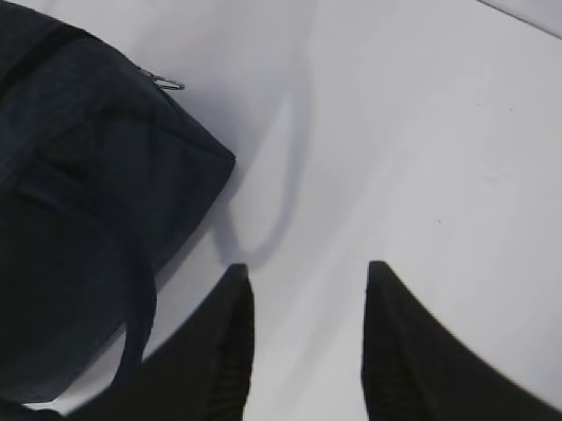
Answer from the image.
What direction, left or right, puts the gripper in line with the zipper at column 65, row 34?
Left.
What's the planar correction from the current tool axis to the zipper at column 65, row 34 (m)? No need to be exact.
0.12 metres to the left and 0.03 metres up.
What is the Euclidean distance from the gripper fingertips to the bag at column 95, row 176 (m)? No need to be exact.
Approximately 0.18 metres.
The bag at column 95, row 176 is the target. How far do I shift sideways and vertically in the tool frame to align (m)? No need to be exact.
0.10 metres to the left and 0.03 metres down.
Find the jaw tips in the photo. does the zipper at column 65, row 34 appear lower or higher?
Higher.
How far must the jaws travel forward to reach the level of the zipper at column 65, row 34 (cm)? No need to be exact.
Approximately 18 centimetres.
